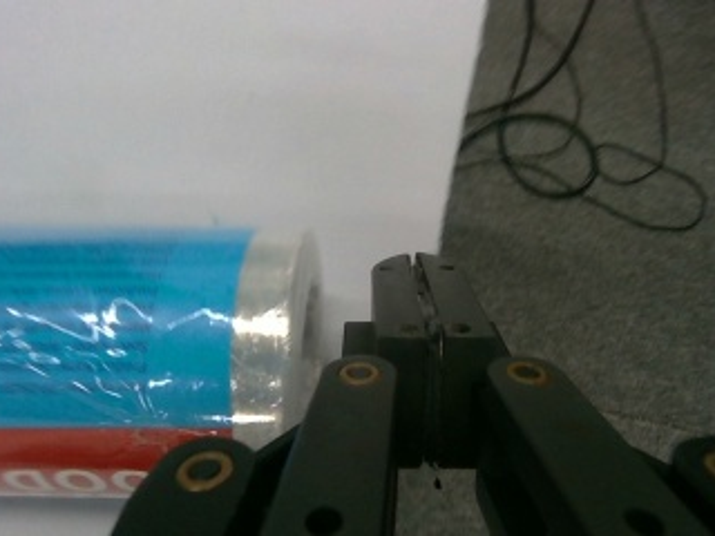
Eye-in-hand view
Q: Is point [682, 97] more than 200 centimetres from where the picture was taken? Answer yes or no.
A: No
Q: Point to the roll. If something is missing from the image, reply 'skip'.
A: [126, 345]
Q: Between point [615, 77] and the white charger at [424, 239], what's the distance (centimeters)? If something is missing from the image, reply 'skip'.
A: skip
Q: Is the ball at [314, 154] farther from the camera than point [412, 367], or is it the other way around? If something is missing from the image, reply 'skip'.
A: skip
